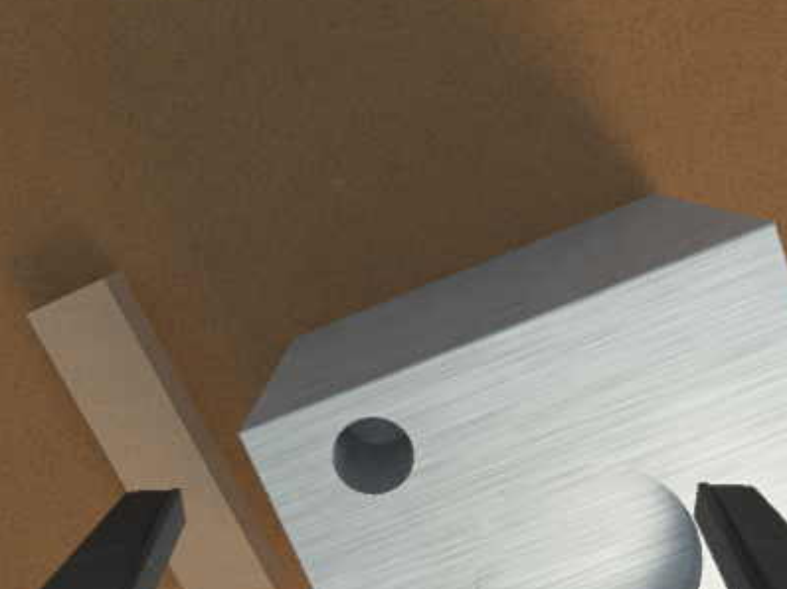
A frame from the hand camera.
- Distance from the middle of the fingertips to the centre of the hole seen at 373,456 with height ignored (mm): 14
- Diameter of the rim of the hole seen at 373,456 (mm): 16
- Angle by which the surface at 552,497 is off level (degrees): 0
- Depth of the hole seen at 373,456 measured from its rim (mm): 26
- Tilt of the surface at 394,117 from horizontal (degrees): 0
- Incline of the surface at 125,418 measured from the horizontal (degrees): 0
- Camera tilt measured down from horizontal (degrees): 79
